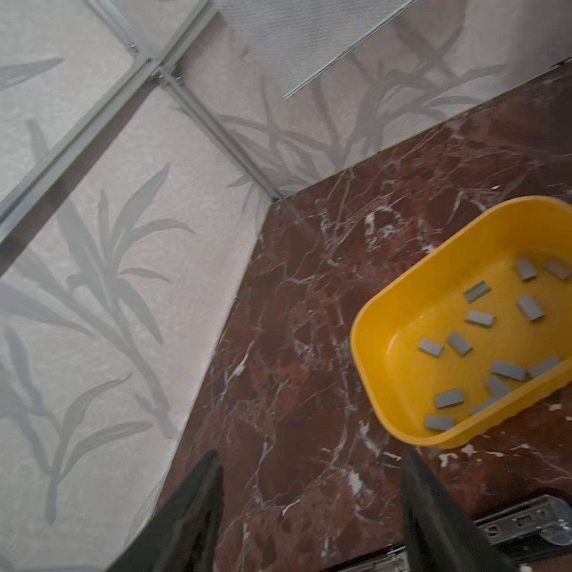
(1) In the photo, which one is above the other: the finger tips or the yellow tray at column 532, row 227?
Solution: the yellow tray at column 532, row 227
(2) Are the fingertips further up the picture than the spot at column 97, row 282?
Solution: no
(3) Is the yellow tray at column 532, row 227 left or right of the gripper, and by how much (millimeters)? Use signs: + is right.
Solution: +239
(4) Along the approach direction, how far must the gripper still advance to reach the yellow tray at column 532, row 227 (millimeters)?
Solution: 264
